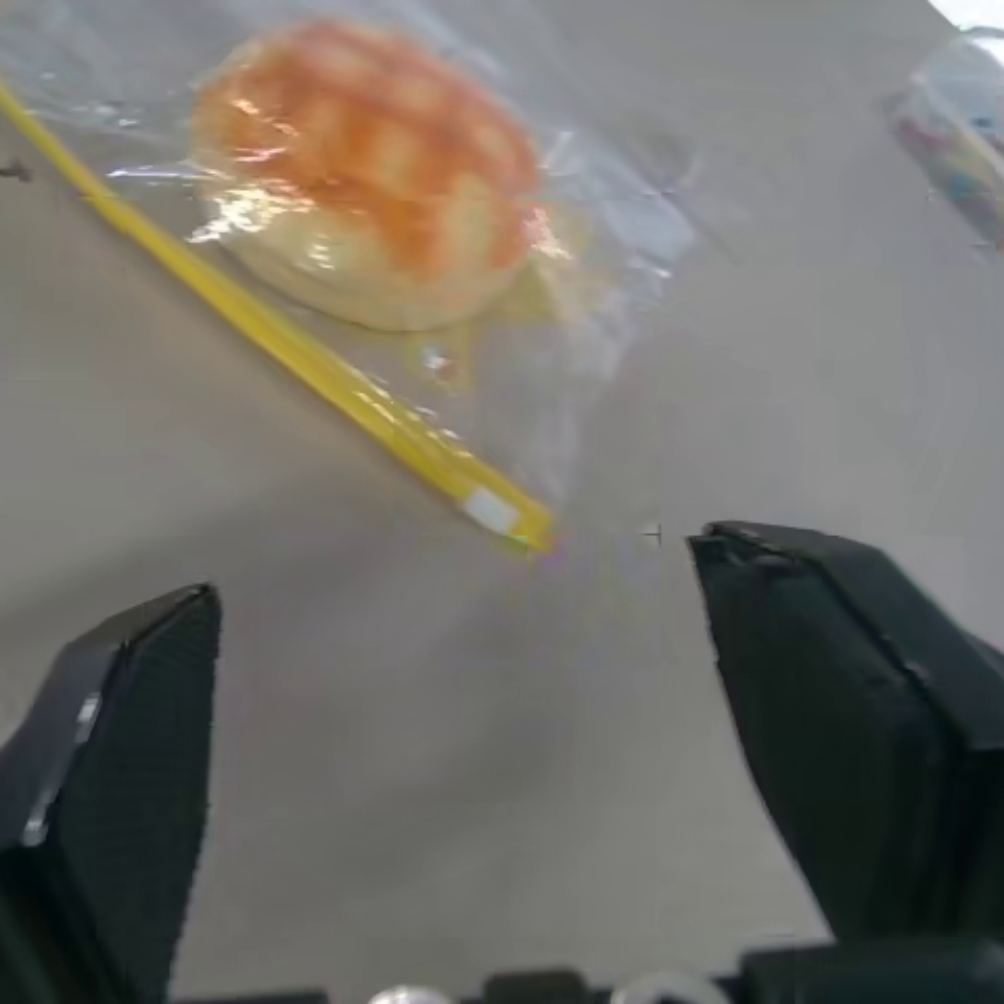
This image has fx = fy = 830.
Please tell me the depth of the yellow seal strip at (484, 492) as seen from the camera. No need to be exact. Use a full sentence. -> The yellow seal strip at (484, 492) appears at a camera distance of 19 cm.
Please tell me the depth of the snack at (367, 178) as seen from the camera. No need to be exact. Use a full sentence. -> The snack at (367, 178) appears at a camera distance of 19 cm.
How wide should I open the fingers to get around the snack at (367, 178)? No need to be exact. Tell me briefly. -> The estimated width of the snack at (367, 178) is 9 cm.
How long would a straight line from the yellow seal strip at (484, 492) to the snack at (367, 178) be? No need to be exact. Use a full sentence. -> The actual distance between the yellow seal strip at (484, 492) and the snack at (367, 178) is close to 8 cm.
